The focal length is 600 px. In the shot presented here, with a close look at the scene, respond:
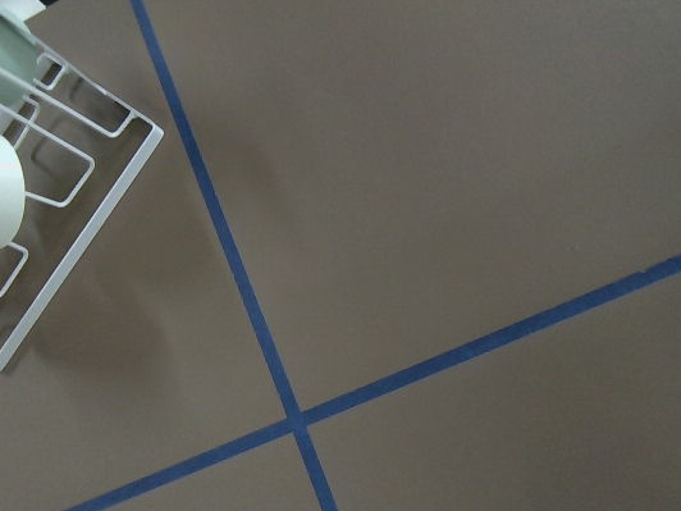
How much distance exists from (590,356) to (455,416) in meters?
0.088

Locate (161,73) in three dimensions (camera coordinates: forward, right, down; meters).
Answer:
(0.461, -0.138, -0.141)

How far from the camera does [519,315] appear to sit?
37.2cm

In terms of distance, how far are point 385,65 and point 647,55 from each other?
166mm

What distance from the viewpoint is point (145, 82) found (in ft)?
1.517

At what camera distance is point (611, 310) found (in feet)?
1.185

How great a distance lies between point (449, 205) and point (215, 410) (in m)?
0.209

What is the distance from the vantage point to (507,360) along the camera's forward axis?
14.48 inches

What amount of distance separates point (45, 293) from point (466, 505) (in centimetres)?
33.0

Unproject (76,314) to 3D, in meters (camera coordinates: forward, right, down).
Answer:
(0.436, -0.197, 0.044)

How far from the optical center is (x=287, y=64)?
1.442ft

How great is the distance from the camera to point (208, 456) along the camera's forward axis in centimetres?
39.5

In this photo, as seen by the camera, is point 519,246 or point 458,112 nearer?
point 519,246

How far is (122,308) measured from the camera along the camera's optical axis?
429mm

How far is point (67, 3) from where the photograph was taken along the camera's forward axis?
0.494 metres

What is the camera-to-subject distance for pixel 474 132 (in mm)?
400

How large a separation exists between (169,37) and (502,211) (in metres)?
0.288

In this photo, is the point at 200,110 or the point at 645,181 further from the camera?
the point at 200,110

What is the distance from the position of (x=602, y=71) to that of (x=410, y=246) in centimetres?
16.5

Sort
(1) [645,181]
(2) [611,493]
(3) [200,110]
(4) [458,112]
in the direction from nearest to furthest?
(2) [611,493], (1) [645,181], (4) [458,112], (3) [200,110]

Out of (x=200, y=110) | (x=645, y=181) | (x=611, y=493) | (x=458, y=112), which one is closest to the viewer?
(x=611, y=493)

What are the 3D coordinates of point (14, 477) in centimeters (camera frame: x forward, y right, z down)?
(42.3, -23.9, 16.3)

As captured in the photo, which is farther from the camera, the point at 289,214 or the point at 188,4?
the point at 188,4
